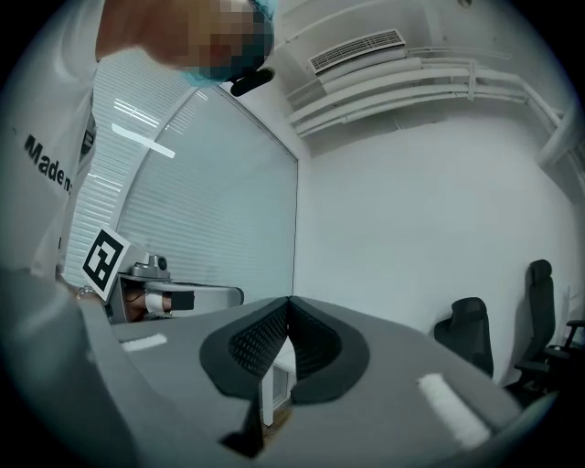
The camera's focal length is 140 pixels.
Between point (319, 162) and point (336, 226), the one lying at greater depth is point (319, 162).
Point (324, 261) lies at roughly 130.3 centimeters from the camera.
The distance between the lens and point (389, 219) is 104.5 centimeters.
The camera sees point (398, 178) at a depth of 105.2 centimeters.
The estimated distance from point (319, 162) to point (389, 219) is 107.1 centimeters.
